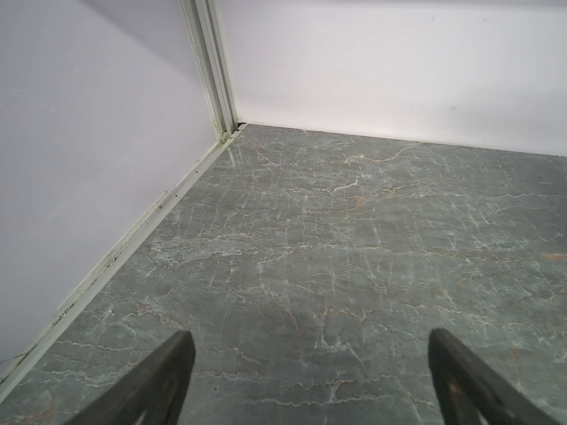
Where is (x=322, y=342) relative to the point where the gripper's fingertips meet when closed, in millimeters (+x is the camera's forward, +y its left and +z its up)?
(89, -22, -44)

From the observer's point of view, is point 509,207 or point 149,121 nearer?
point 509,207

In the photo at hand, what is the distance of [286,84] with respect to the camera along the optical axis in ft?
1.373

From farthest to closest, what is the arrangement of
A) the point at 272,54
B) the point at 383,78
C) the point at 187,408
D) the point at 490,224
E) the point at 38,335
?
the point at 272,54 → the point at 383,78 → the point at 38,335 → the point at 490,224 → the point at 187,408

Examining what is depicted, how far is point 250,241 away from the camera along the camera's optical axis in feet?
0.851

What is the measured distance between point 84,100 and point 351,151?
0.328 metres

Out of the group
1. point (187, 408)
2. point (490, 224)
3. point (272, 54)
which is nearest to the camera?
point (187, 408)

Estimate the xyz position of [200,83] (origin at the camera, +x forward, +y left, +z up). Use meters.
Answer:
(0.418, 0.138, 0.205)

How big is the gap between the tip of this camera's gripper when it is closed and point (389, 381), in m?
0.111

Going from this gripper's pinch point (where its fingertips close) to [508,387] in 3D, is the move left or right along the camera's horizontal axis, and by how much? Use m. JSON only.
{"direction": "right", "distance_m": 0.053}

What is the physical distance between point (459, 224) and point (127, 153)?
0.405 m

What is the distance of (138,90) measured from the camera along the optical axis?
0.322 metres

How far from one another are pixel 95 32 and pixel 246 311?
1.021 ft

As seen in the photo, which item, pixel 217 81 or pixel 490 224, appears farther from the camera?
pixel 217 81

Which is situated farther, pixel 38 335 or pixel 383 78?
pixel 383 78

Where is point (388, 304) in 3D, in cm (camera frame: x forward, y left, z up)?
(19.7, -9.0, -7.3)

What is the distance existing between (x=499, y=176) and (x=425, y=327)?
0.810 feet

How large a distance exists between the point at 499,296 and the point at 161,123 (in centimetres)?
44.2

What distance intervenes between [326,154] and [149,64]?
0.865ft

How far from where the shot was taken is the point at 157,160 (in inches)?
14.47

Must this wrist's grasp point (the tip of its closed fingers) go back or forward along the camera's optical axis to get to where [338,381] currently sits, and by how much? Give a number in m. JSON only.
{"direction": "forward", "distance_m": 0.071}

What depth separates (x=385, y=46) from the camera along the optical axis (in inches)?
13.25

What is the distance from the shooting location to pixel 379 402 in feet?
0.506

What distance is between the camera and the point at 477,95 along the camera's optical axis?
33.5 cm

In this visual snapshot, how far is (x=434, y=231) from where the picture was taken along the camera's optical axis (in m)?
0.244

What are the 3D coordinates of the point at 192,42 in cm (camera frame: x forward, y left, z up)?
(38.7, 14.1, 25.0)

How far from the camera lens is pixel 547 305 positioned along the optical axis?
0.590ft
